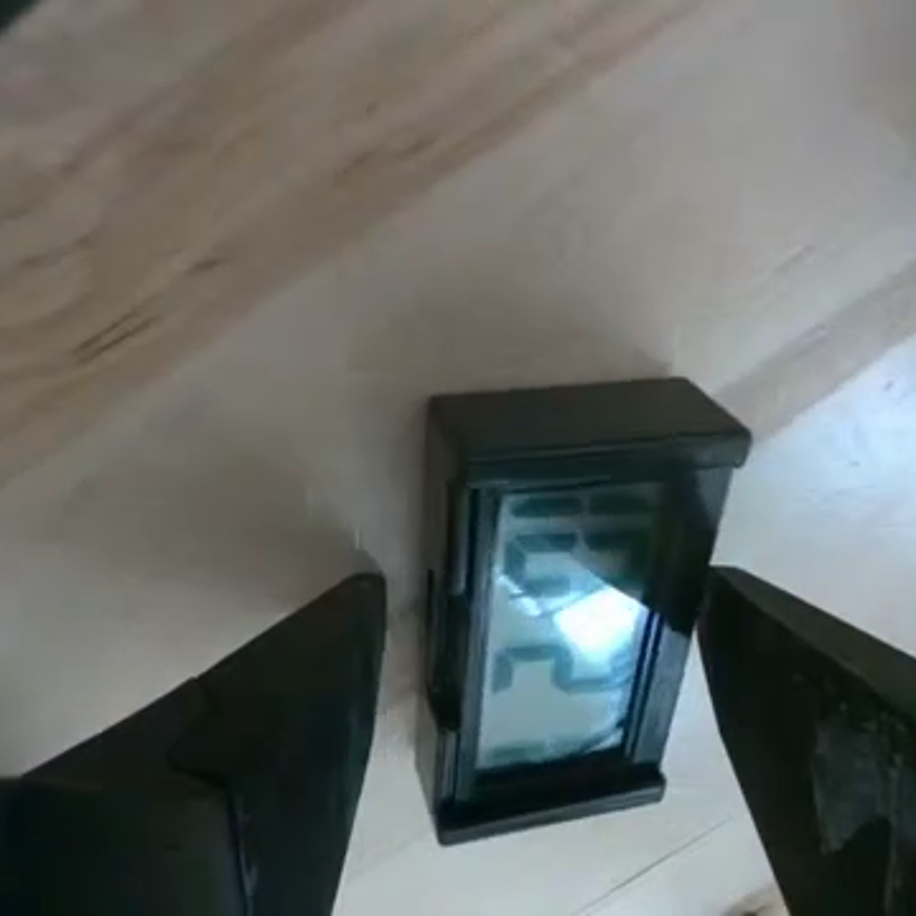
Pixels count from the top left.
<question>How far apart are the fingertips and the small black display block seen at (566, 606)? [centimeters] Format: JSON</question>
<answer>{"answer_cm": 0.9}</answer>
